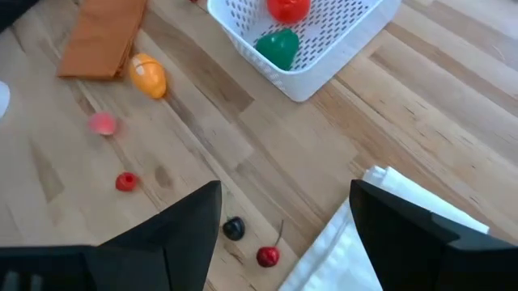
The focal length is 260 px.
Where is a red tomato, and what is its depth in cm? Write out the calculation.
Position in the image: (290, 12)
Edges: (269, 12), (308, 12)
Size in the image = 308 - 269 = 39 px
True size ≈ 4.9 cm
Distance from the camera = focal length · true size / size in the image = 260 · 4.9 / 39 = 32.7 cm
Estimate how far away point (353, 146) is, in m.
0.297
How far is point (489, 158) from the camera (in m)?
0.266
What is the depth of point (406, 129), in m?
0.290
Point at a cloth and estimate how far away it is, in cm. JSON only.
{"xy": [333, 267], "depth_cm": 25.5}
